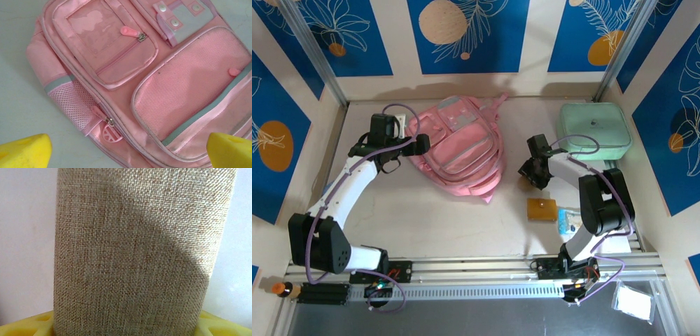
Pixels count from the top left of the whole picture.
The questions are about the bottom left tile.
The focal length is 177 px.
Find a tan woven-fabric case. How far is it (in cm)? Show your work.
Pixel: (137, 246)
Endpoints: (55, 254), (216, 254)
Size in the image = 216 - 55 = 161 px
Actual size ~ 5.8 cm
Depth = focal length * actual size / size in the image = 177 * 5.8 / 161 = 6.4 cm
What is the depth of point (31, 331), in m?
0.070
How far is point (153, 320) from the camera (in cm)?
6.6
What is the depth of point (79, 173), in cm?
5.5
